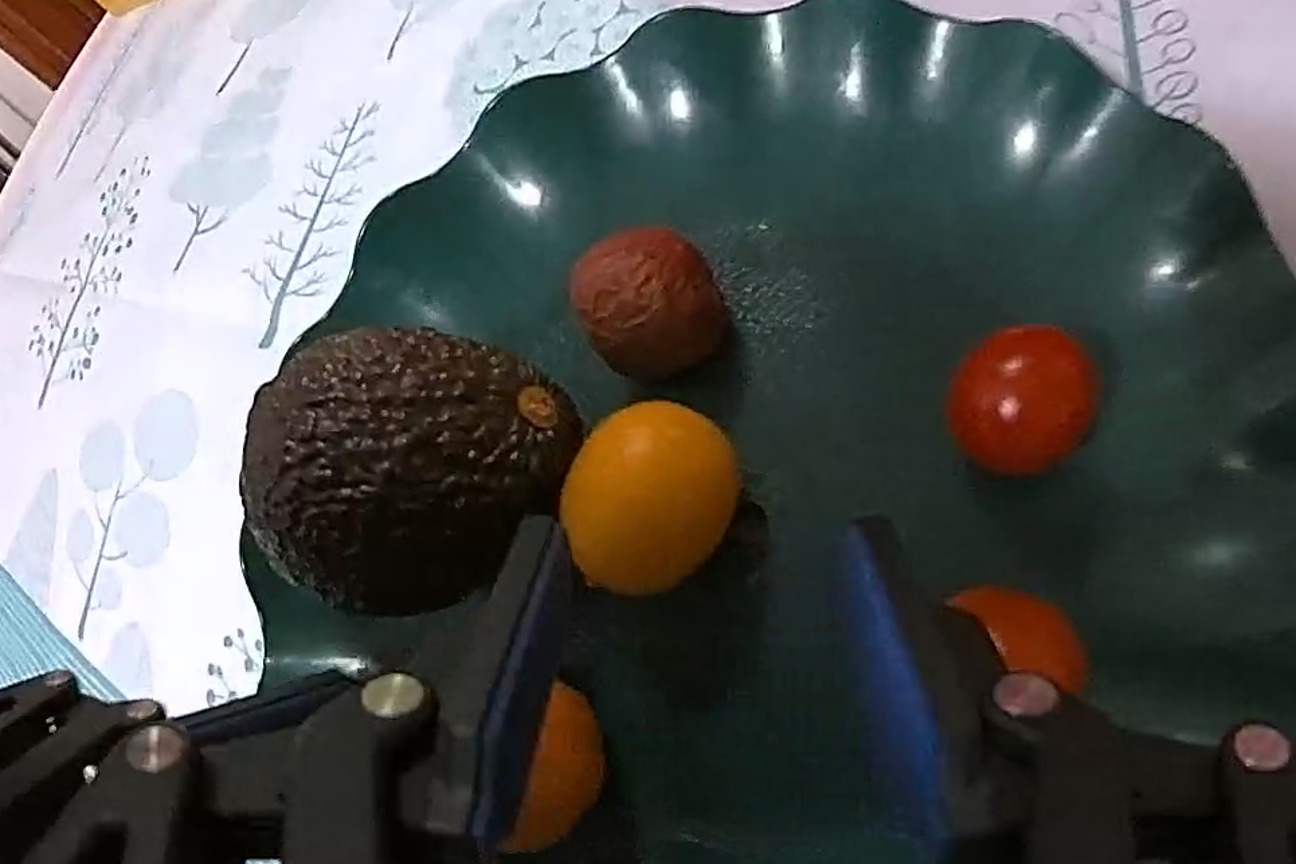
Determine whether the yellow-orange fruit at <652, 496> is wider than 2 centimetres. yes
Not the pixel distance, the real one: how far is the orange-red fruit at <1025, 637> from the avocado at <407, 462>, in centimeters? 10.9 centimetres
